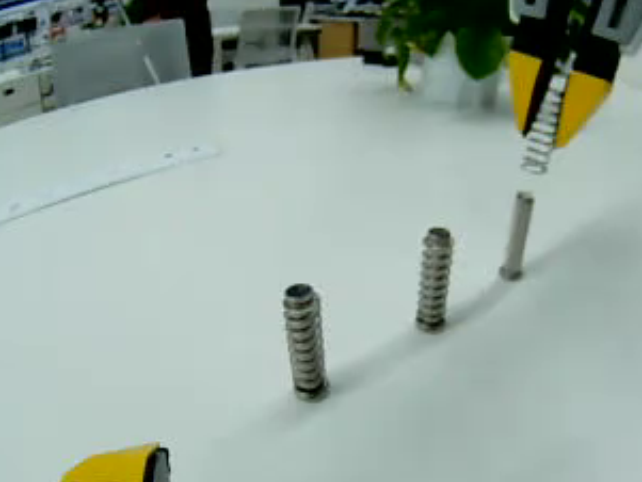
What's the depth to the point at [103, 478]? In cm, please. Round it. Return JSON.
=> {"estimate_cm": 8}
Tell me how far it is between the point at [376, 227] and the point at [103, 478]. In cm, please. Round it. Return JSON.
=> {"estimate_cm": 29}
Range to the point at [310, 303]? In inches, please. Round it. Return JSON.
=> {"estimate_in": 7}
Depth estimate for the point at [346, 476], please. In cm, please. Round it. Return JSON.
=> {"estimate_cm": 17}
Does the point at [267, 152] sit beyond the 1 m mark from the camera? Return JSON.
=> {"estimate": false}
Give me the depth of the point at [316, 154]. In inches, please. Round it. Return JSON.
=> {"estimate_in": 20}
